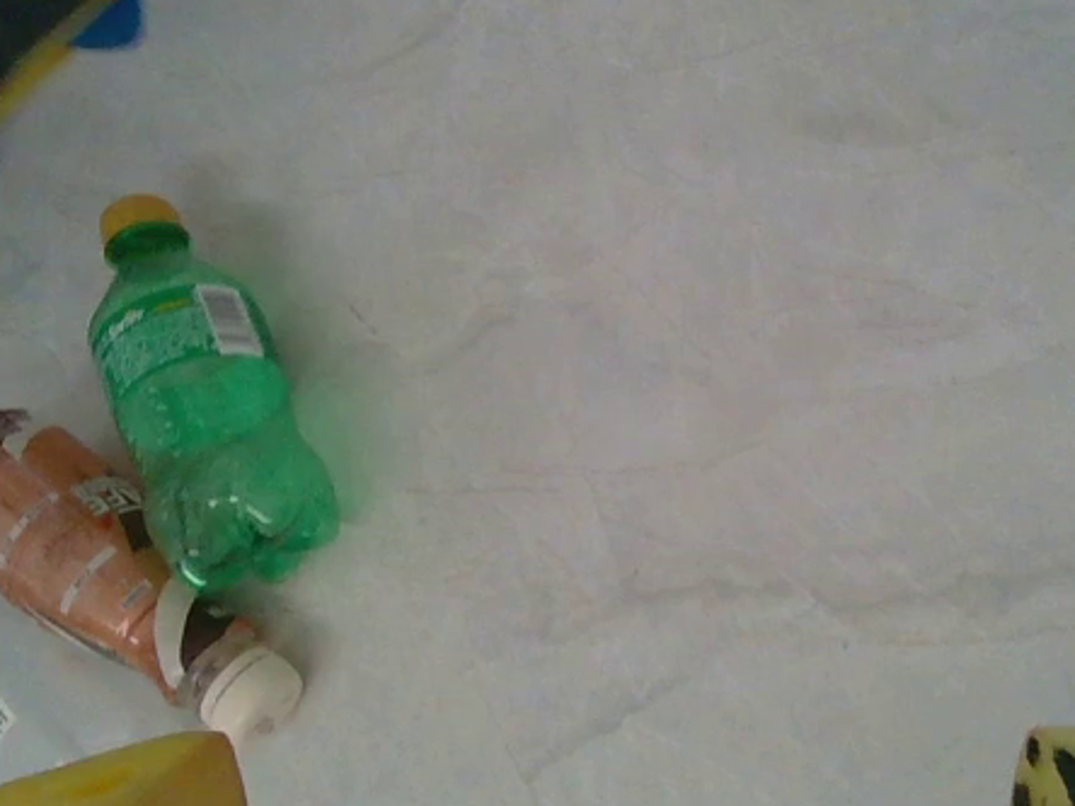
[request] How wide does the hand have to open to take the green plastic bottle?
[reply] 61 millimeters.
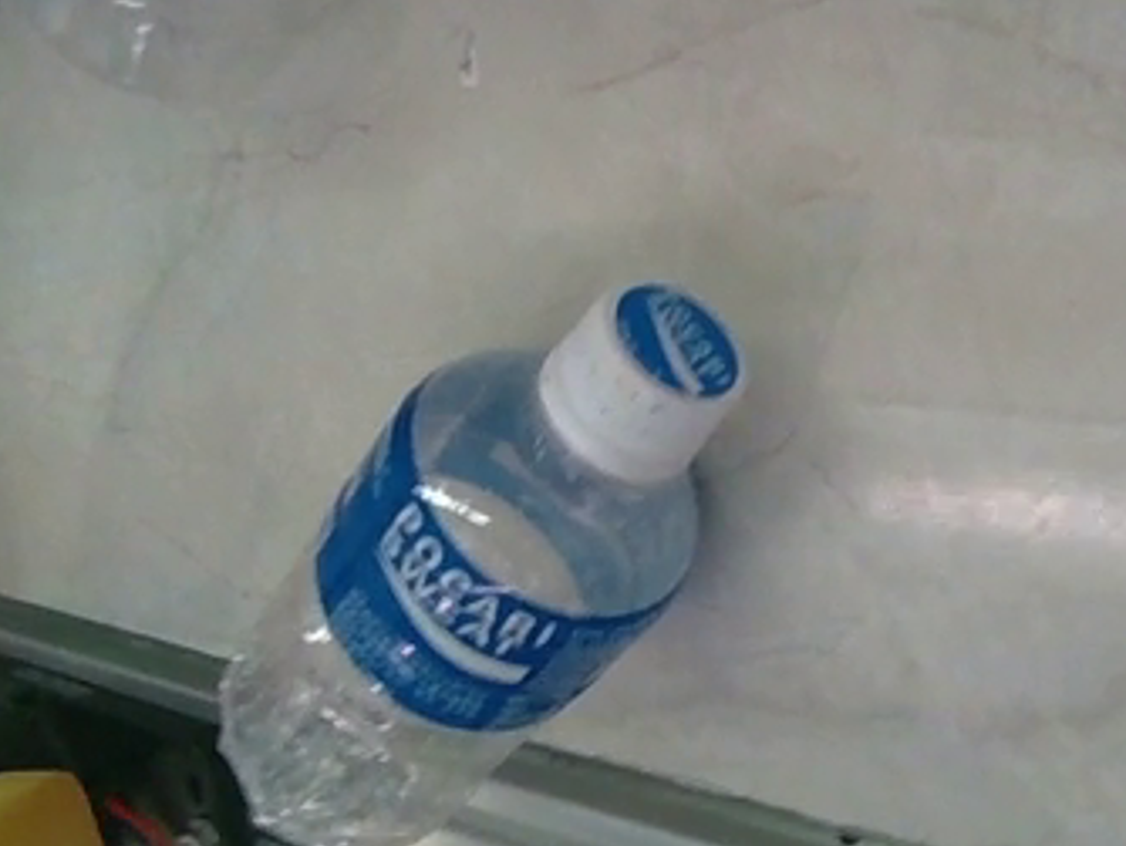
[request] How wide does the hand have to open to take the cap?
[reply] 33 millimeters.
